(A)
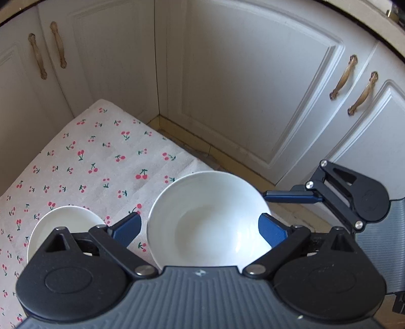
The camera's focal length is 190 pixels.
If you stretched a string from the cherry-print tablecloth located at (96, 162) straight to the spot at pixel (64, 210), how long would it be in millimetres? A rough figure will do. 98
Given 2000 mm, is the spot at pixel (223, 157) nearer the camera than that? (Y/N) Y
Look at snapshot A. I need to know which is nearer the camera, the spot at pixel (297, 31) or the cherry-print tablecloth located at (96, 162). cherry-print tablecloth located at (96, 162)
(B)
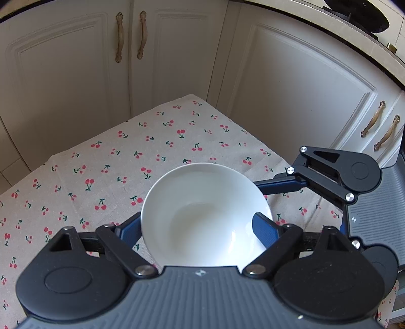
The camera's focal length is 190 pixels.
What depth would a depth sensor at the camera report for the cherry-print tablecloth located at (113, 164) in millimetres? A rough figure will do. 219
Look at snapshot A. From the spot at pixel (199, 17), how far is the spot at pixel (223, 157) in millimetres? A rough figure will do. 560
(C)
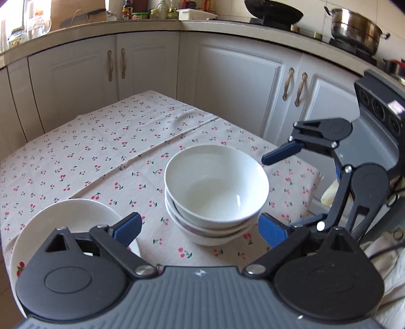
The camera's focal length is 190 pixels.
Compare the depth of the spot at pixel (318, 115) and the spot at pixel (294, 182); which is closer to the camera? spot at pixel (294, 182)
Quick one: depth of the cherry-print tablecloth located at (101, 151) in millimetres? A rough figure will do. 340
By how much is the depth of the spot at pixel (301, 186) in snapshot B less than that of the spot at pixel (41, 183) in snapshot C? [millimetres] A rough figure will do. 110
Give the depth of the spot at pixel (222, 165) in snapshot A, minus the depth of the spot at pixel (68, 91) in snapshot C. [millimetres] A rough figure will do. 299
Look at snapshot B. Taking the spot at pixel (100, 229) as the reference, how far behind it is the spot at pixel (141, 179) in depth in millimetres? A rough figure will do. 126
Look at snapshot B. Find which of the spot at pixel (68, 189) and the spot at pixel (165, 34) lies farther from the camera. spot at pixel (165, 34)
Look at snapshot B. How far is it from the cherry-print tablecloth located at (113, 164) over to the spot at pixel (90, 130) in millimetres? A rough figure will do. 350
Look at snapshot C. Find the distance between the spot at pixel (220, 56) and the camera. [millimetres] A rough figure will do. 737
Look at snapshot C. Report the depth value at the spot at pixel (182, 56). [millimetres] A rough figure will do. 865
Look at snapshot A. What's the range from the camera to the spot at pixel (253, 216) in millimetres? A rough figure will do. 157
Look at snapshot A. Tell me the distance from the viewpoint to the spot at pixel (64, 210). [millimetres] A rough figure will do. 138
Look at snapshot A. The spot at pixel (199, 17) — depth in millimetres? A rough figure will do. 404
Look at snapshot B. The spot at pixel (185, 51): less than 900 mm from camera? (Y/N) Y
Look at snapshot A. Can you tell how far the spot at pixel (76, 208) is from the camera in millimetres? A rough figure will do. 140
